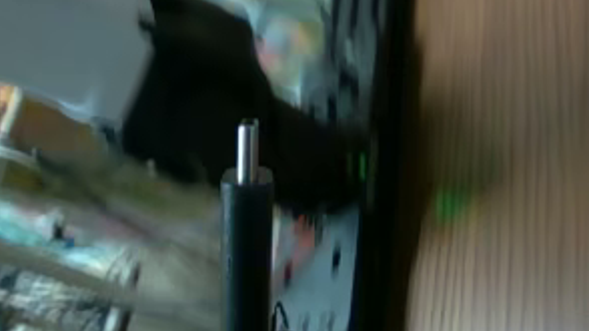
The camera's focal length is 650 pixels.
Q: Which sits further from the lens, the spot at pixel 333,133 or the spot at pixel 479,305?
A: For the spot at pixel 479,305 versus the spot at pixel 333,133, the deeper object is the spot at pixel 333,133.
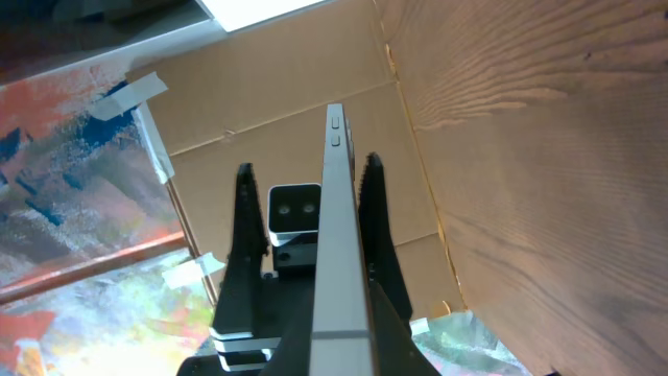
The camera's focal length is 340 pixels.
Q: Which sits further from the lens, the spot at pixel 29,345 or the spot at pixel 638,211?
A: For the spot at pixel 638,211 versus the spot at pixel 29,345, the deeper object is the spot at pixel 29,345.
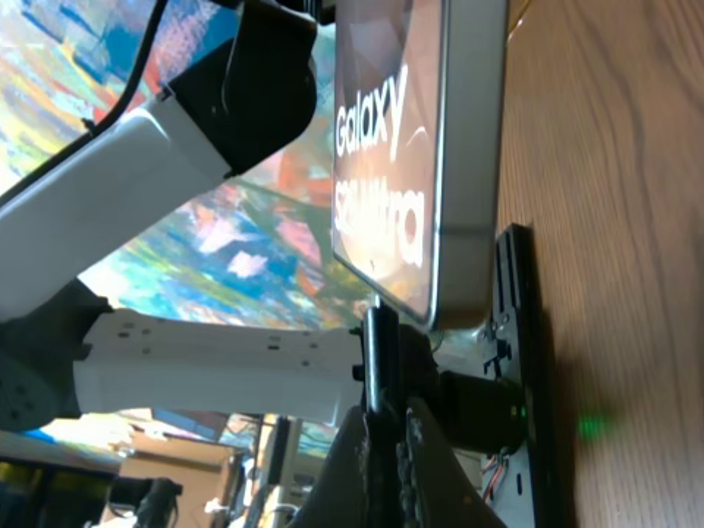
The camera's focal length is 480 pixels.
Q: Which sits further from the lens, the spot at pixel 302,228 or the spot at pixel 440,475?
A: For the spot at pixel 440,475 versus the spot at pixel 302,228, the deeper object is the spot at pixel 302,228.
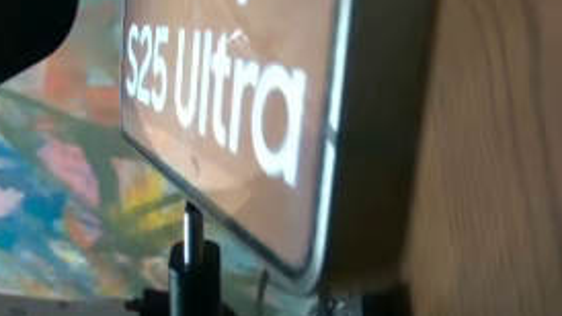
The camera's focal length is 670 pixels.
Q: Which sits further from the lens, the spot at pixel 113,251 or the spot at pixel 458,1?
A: For the spot at pixel 458,1 versus the spot at pixel 113,251, the deeper object is the spot at pixel 113,251.
